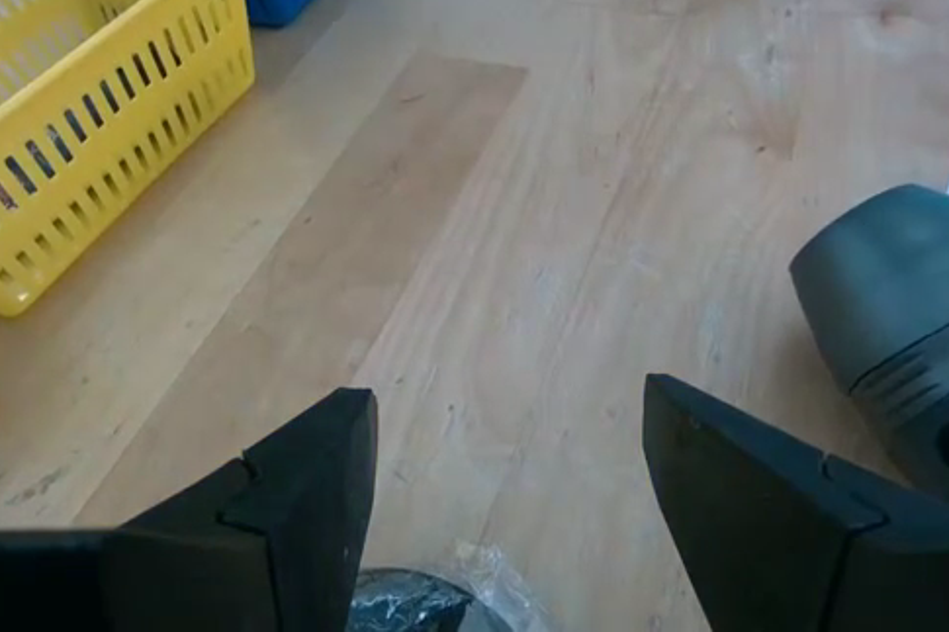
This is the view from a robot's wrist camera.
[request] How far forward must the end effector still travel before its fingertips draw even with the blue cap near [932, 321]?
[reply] 0.5 centimeters.
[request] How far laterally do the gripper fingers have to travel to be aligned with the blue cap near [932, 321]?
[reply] 7.5 centimeters to the right.
